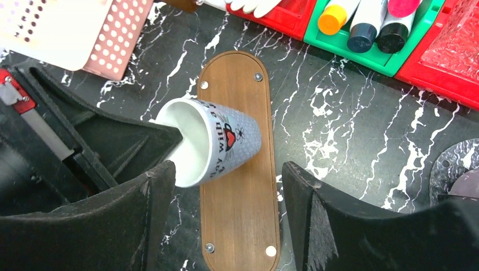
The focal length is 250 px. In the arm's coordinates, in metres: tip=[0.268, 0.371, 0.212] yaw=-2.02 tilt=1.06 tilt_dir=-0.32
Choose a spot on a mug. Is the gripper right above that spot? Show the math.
Mug: pixel (217, 147)
Spot straight below the gripper: (262, 174)
Offset right in the image ~ -0.013 m
Offset up in the image ~ 0.016 m
Image right, in the arm's axes = (cos(yaw), sin(yaw)) = (cos(-2.02), sin(-2.02)) = (-0.434, -0.901)
Image up, in the arm's axes = (-sin(yaw), cos(yaw)) = (0.901, -0.434)
Move = offset right * image right + offset up * image up = -0.013 * (-0.434, -0.901) + 0.016 * (0.901, -0.434) = (0.020, 0.005) m
Goal = tip + move = (0.268, 0.371) + (0.020, 0.005) = (0.288, 0.376) m
Length of the move = sqrt(0.020**2 + 0.005**2) = 0.021 m
Lined up (within 0.02 m)? 0.021 >= 0.02, so no
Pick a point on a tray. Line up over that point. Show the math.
Tray: pixel (239, 209)
Spot straight below the gripper: (262, 174)
Offset right in the image ~ -0.031 m
Offset up in the image ~ -0.044 m
Image right, in the arm's axes = (cos(yaw), sin(yaw)) = (cos(-2.02), sin(-2.02)) = (-0.434, -0.901)
Image up, in the arm's axes = (-sin(yaw), cos(yaw)) = (0.901, -0.434)
Move = offset right * image right + offset up * image up = -0.031 * (-0.434, -0.901) + (-0.044) * (0.901, -0.434) = (-0.026, 0.047) m
Goal = tip + move = (0.268, 0.371) + (-0.026, 0.047) = (0.242, 0.418) m
Length of the move = sqrt((-0.026)**2 + 0.047**2) = 0.054 m
Lined up before the move (within 0.02 m)? 0.054 >= 0.02, so no
